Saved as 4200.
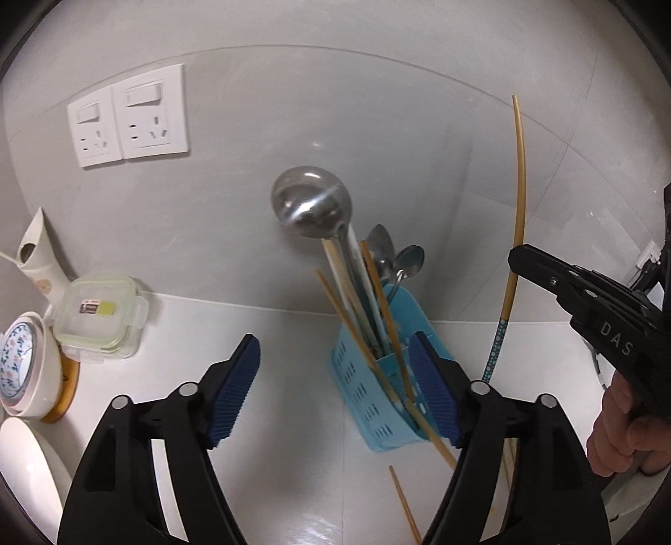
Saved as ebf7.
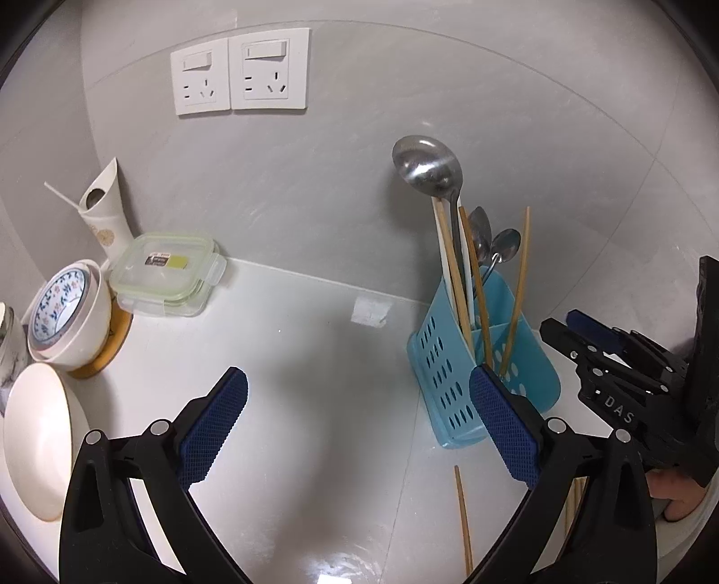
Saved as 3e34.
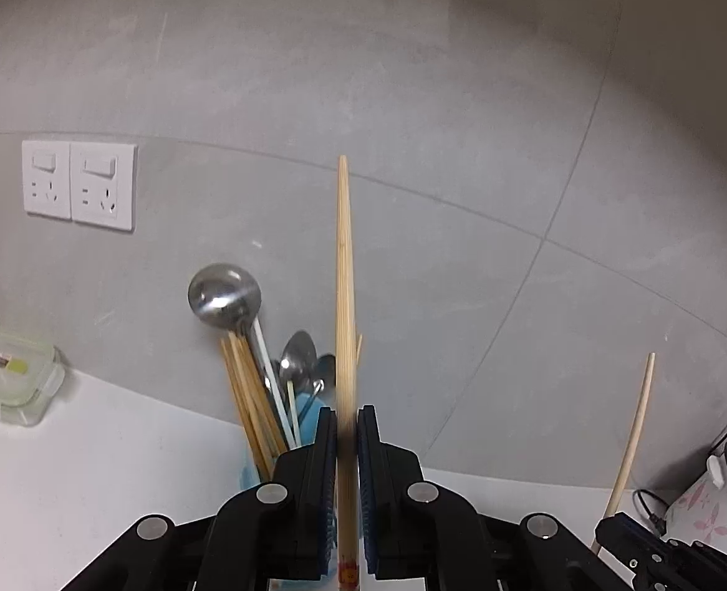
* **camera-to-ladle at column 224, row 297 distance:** 30cm
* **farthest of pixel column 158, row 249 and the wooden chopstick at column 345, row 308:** pixel column 158, row 249
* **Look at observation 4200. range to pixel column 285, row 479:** 22cm
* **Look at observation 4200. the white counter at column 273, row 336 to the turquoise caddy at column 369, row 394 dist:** 18cm
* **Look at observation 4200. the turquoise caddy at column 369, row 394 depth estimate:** 23cm
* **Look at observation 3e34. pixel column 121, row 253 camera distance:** 35cm
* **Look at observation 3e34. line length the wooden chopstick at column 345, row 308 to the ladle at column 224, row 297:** 19cm
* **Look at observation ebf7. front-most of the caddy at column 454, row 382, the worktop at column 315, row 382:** the caddy
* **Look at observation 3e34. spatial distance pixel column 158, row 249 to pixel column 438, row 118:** 29cm
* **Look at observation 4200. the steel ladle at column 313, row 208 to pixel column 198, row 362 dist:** 27cm
